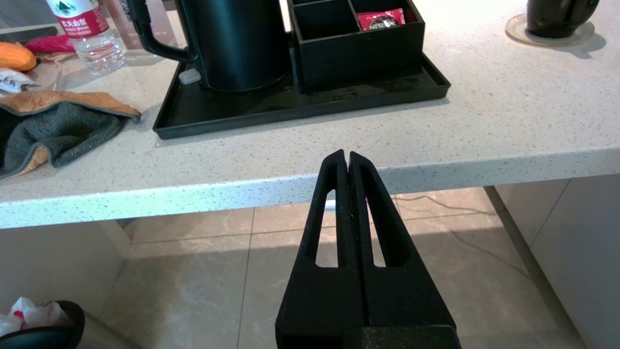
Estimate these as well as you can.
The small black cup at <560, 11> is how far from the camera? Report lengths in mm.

Looking through the camera, the small black cup at <560, 11> is about 458mm away.

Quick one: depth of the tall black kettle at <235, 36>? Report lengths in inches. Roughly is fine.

The camera sees the tall black kettle at <235, 36> at a depth of 16in.

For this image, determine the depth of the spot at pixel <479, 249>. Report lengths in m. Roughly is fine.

Along the camera's viewing axis, the spot at pixel <479, 249> is 1.19m out.

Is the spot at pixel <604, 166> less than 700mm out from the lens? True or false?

true

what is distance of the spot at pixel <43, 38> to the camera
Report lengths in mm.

The distance between the lens and the spot at pixel <43, 38> is 630mm.

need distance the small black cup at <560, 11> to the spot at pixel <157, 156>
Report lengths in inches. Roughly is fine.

Straight-line distance, the small black cup at <560, 11> to the spot at pixel <157, 156>: 22in.

